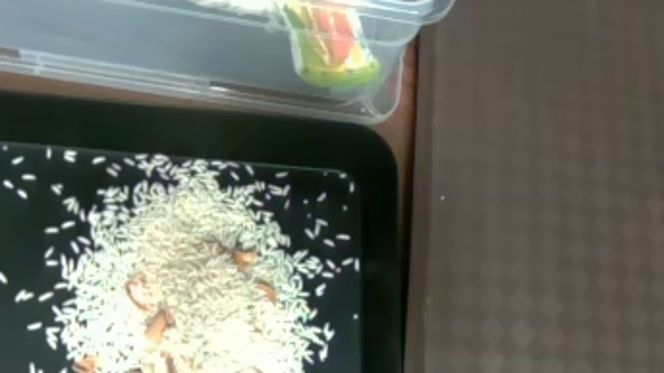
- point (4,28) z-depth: 32.4 centimetres
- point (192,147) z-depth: 34.2 centimetres
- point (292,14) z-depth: 28.9 centimetres
